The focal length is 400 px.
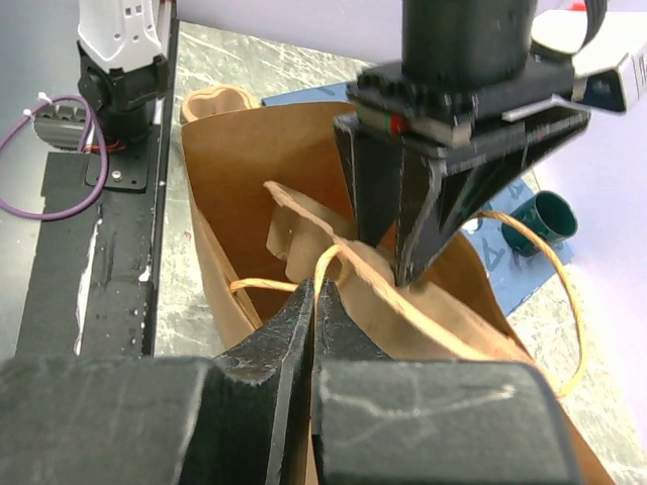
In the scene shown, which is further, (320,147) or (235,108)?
(235,108)

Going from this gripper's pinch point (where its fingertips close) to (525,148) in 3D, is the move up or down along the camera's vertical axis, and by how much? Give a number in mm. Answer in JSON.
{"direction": "up", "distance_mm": 61}

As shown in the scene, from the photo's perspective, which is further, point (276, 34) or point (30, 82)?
point (276, 34)

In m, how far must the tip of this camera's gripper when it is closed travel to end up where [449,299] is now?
0.110

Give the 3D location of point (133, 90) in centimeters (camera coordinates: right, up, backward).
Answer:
(-21.8, 16.6, -43.6)

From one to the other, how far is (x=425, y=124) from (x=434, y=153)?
1.5 cm

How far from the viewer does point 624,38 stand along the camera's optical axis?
195 millimetres

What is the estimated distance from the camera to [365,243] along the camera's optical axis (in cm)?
23.8

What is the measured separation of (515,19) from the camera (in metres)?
0.157

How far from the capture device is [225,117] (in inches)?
9.25

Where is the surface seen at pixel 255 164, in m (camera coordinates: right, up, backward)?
(-0.050, 0.051, -0.264)

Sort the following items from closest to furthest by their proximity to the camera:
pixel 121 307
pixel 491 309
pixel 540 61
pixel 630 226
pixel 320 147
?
pixel 540 61, pixel 491 309, pixel 320 147, pixel 121 307, pixel 630 226

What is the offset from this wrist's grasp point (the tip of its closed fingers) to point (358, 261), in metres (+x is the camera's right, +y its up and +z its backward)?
(0.019, 0.008, -0.048)

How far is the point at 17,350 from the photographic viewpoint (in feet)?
1.295

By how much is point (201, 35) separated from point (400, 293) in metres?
0.658

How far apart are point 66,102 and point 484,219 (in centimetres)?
67.1

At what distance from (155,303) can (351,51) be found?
0.635 metres

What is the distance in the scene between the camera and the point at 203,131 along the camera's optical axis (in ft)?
0.773

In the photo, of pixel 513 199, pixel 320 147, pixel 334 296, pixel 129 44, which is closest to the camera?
pixel 334 296

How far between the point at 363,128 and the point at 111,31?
32.4 cm

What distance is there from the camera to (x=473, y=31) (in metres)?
0.157

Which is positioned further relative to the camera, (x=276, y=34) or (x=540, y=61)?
(x=276, y=34)

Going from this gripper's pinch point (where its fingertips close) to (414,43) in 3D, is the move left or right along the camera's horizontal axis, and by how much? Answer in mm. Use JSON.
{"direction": "right", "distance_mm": 42}

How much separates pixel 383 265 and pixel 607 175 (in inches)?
26.27

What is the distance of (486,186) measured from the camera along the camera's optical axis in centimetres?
19.8

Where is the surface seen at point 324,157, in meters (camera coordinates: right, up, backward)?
(-0.005, 0.059, -0.282)

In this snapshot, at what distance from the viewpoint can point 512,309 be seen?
0.639 meters
